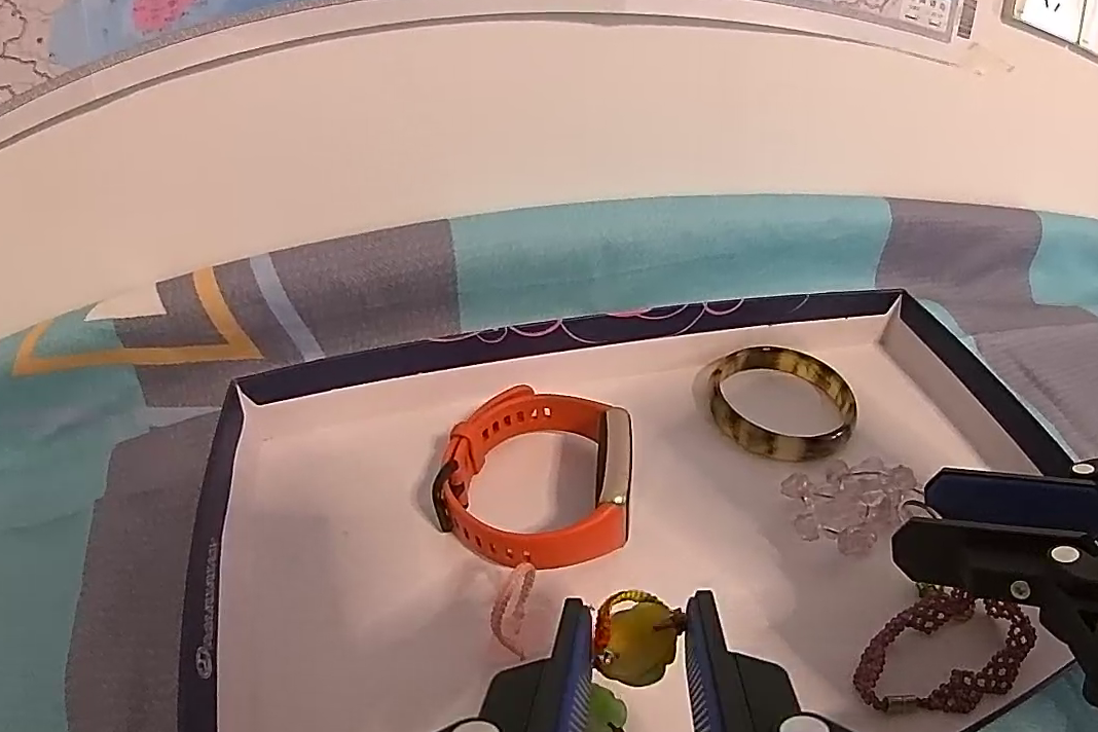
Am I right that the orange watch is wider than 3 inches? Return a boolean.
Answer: False
